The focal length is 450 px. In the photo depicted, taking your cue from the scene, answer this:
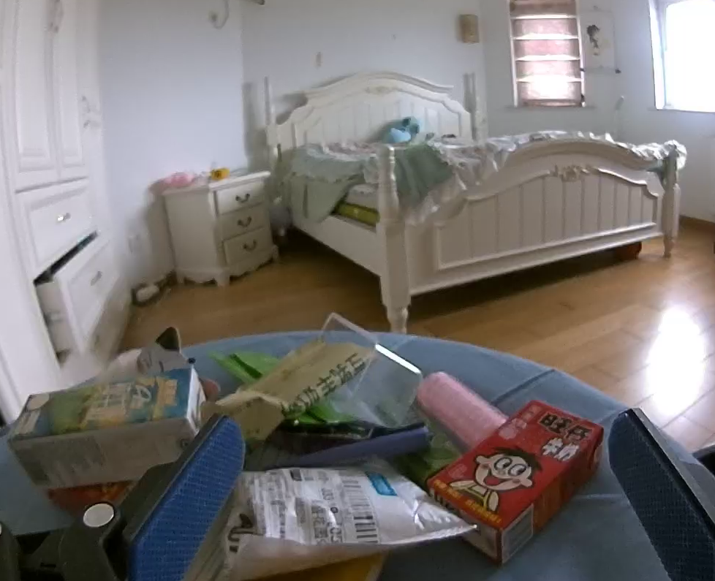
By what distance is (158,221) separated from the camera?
2.539m

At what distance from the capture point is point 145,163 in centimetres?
241.5

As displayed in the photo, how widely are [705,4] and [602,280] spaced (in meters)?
2.629

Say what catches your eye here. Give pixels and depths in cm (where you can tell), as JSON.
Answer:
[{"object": "small red drink box", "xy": [518, 471], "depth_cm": 18.1}, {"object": "tan packet", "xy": [299, 386], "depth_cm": 25.1}, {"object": "pink roll", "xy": [461, 409], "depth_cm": 23.3}, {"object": "white crumpled bag", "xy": [328, 511], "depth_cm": 16.4}, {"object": "clear plastic tray", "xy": [380, 371]}]

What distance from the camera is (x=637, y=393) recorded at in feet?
3.743

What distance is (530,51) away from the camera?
351.4 cm

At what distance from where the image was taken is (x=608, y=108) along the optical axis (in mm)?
3290

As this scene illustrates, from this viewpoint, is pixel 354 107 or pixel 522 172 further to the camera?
pixel 354 107

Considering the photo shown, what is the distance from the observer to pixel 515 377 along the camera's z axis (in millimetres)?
312

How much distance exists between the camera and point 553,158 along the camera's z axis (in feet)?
5.729

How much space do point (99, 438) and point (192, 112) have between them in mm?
2956

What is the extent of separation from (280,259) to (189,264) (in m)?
0.625

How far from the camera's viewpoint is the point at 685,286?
1.831 m

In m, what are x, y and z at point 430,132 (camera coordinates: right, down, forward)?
(0.586, -1.317, 3.577)

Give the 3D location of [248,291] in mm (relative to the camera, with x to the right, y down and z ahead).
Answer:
(-594, 7, 2410)

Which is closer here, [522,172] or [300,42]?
[522,172]

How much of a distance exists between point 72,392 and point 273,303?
6.616 ft

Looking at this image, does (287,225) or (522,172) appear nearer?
(522,172)
